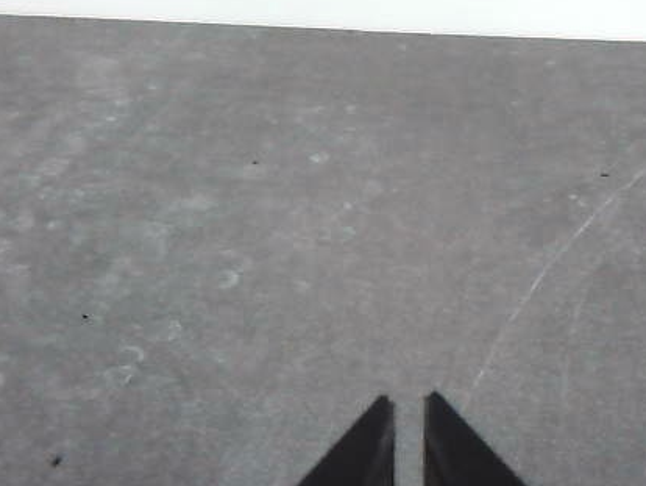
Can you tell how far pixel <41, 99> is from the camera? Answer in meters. Depth: 0.552m.
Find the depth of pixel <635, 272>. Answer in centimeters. Pixel <635, 272> sits about 35.5cm away.
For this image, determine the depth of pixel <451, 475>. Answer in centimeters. Around 9.0cm.
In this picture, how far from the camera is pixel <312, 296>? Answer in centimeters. Around 34.6cm.
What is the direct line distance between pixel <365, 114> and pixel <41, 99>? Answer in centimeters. They're about 24.0cm apart.
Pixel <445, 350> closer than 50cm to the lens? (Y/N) Y
